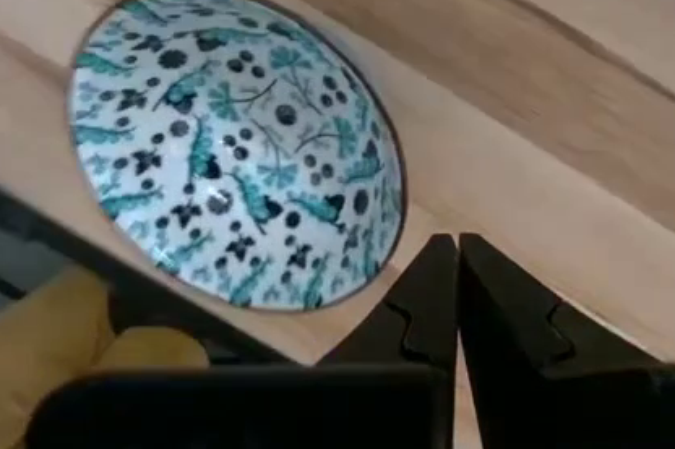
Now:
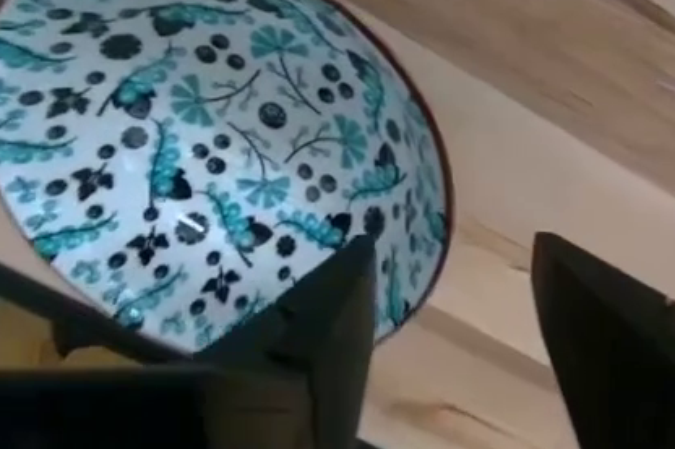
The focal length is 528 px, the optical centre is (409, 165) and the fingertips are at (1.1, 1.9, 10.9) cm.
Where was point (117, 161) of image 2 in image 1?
[165, 146]
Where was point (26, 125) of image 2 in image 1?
[103, 116]
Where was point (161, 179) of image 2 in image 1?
[198, 162]
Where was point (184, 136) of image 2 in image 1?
[216, 129]
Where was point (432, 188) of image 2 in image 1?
[394, 174]
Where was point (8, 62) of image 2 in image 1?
[95, 69]
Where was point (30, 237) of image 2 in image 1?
[100, 200]
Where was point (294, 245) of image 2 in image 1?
[299, 219]
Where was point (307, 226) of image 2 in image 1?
[310, 204]
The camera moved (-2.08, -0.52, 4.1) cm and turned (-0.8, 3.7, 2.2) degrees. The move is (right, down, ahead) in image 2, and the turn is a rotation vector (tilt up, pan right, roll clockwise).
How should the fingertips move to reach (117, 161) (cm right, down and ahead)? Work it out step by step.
In image 1: (165, 146)
Lens distortion: small
Corrected for the turn = (165, 146) rotated by (0.8, -3.7, -2.2) degrees = (121, 148)
Shift in y = 148 - 161 = -13 px
Pixels from centre = 148 - 165 = -17 px
Depth = (focal length × move down - pixels from centre × move ahead) / shift = (528 × (-0.52) - (-17) × 4.1) / (-13) = (-274.56 - (-69.7)) / (-13) = -204.86 / (-13) = 15.8 cm
Right of the camera = (x - centre x) × depth / focal length = (117 - 409) × 15.8 / 528 = -8.7 cm
Down from the camera = (y - centre y) × depth / focal length = (161 - 165) × 15.8 / 528 = -0.1 cm
Offset = (right, down, depth) - fingertips = (-8.7, -0.1, 15.8) - (1.1, 1.9, 10.9) = (-9.8, -2.0, 4.9) cm
Between the fingers? no
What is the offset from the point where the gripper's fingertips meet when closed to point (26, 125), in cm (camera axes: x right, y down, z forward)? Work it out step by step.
In image 1: (103, 116)
Lens distortion: small
Corrected for the turn = (103, 116) rotated by (0.8, -3.7, -2.2) degrees = (53, 119)
Shift in x = 53 - 26 = 27 px
Pixels from centre = 53 - 409 = -356 px
Depth = (focal length × move right - pixels from centre × move ahead) / shift = (528 × (-2.08) - (-356) × 4.1) / 27 = (-1098.24 - (-1459.6)) / 27 = 361.36 / 27 = 13.4 cm
Right of the camera ≈ -9.9 cm
Down from the camera ≈ -1.0 cm
Offset = (right, down, depth) - fingertips = (-9.9, -1.0, 13.4) - (1.1, 1.9, 10.9) = (-11.0, -2.9, 2.5) cm
Between the fingers? no
